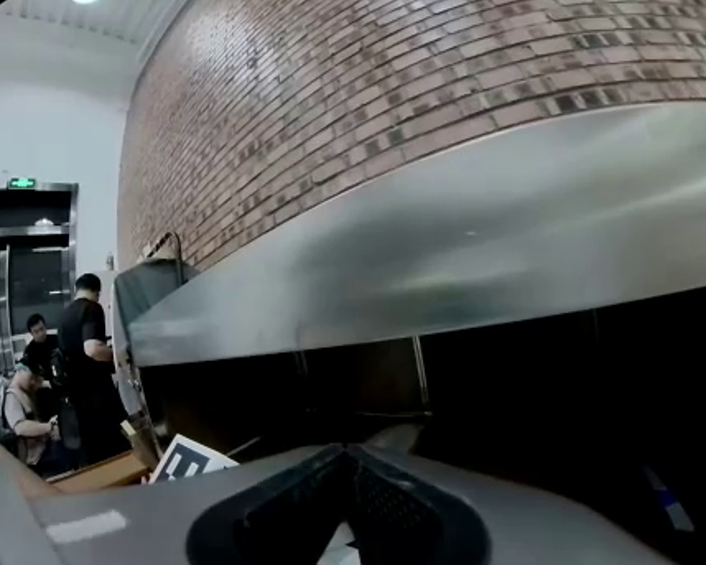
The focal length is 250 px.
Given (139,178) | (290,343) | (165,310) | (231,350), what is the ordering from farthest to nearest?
(139,178) > (165,310) > (231,350) > (290,343)

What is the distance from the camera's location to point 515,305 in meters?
0.086

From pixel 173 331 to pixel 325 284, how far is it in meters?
0.218

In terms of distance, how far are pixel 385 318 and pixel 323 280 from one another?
4.0cm

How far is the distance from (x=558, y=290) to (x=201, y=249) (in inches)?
54.95

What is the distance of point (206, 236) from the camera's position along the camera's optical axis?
3.750 feet

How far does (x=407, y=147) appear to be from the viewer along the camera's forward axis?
63.6 centimetres

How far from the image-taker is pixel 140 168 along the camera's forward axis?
6.171ft

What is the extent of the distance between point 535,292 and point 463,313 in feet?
0.097

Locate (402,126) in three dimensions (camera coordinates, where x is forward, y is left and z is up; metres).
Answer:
(0.643, -0.134, 0.434)

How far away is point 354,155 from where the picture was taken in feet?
2.351

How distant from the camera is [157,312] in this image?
0.260 meters

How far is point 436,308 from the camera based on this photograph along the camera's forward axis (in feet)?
0.334

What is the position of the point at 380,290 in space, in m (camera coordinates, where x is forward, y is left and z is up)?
(0.115, -0.013, -0.004)

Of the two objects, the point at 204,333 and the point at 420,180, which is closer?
the point at 420,180

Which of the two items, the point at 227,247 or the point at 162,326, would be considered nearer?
the point at 162,326

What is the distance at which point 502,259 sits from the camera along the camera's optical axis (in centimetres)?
8.9

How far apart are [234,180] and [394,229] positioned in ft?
3.737

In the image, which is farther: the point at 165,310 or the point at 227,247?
the point at 227,247

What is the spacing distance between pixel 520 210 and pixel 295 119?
98.6 centimetres

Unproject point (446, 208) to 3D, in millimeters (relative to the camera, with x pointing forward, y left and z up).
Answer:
(99, -38, 31)

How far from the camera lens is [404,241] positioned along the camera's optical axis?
109 mm

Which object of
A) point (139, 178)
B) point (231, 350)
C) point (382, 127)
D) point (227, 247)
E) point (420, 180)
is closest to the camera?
point (420, 180)
